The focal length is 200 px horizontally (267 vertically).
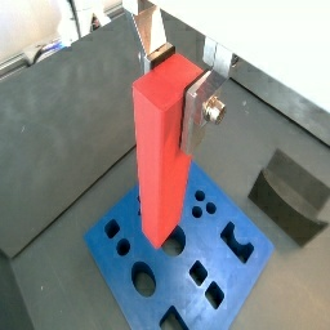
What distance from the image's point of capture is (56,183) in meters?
0.396

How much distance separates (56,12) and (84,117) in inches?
20.17

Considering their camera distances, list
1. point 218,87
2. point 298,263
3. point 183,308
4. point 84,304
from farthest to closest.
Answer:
1. point 298,263
2. point 84,304
3. point 183,308
4. point 218,87

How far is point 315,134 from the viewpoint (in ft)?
1.658

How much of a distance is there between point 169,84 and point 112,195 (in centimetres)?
34.4

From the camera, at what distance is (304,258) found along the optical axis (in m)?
0.374

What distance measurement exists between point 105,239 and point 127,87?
0.257 m

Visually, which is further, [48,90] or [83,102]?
[83,102]

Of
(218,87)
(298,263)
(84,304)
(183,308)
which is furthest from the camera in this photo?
(298,263)

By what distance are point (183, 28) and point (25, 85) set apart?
1.146 feet

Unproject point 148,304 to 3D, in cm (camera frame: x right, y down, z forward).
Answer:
(-1.8, 15.3, 29.6)

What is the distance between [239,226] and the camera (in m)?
0.351

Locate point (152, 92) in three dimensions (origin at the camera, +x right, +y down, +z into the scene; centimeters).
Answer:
(-0.5, -3.3, 12.0)

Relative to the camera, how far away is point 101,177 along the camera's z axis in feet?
1.507

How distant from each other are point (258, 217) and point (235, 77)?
1.135 ft

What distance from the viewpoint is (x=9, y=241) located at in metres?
0.367

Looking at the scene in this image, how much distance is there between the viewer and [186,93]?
0.119m

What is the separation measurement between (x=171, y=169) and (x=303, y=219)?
0.319m

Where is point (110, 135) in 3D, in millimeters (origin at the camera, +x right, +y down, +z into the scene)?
(-114, -51, 451)

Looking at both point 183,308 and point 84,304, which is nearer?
point 183,308

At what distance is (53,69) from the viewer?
35.7 centimetres

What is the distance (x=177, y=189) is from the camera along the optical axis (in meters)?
0.183
